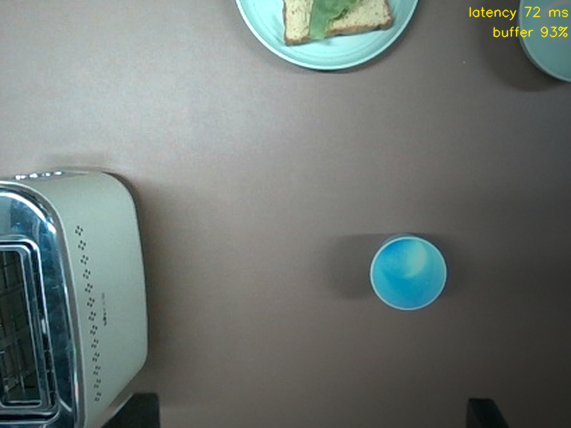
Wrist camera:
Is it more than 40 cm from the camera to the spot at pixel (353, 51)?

Yes

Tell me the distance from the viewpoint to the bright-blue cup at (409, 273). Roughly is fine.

59 cm

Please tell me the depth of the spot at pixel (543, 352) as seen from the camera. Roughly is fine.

59 cm

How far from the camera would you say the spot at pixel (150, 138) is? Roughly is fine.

61 cm

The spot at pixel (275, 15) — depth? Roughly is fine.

57 cm

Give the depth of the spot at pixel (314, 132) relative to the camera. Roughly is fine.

59 cm

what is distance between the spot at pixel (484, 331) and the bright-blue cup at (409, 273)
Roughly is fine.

12 cm

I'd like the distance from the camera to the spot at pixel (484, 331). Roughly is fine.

60 cm

